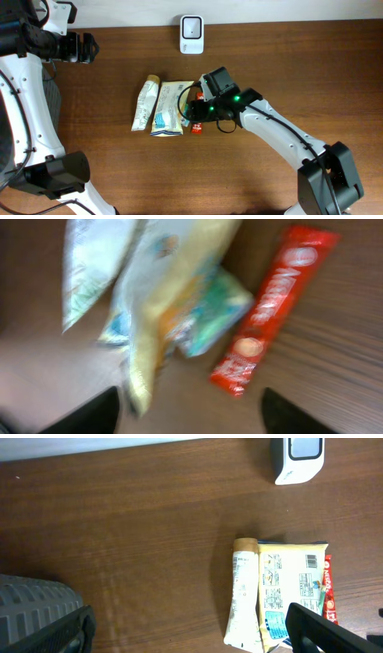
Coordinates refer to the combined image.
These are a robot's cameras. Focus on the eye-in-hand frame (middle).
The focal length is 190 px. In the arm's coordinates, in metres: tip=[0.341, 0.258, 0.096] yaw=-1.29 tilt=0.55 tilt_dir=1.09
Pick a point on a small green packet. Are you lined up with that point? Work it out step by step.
Small green packet: at (210, 308)
Going straight down, the gripper lands at: (233, 356)
Error right in the picture: about -0.015 m
Error up in the picture: about 0.045 m
Picture right, in the arm's axes = (cos(yaw), sin(yaw)) = (cos(-1.29), sin(-1.29)) = (0.277, -0.961)
Picture up, in the arm's axes = (-sin(yaw), cos(yaw)) = (0.961, 0.277)
Move = error right * picture right + error up * picture up = -0.015 * (0.277, -0.961) + 0.045 * (0.961, 0.277) = (0.039, 0.027) m
Goal = tip + move = (0.341, 0.258) + (0.039, 0.027) = (0.380, 0.285) m
Distance to move = sqrt(0.039^2 + 0.027^2) = 0.047 m
Lined up (within 0.02 m)? 0.047 >= 0.02, so no
